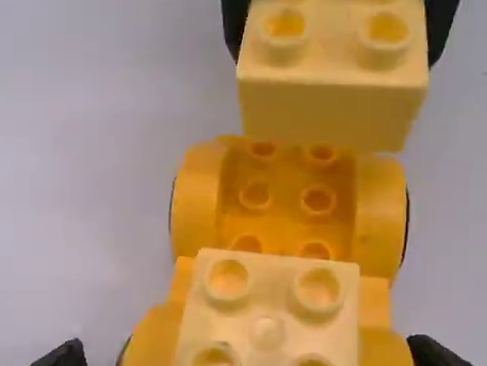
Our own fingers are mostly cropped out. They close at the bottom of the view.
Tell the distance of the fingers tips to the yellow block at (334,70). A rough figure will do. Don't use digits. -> six centimetres
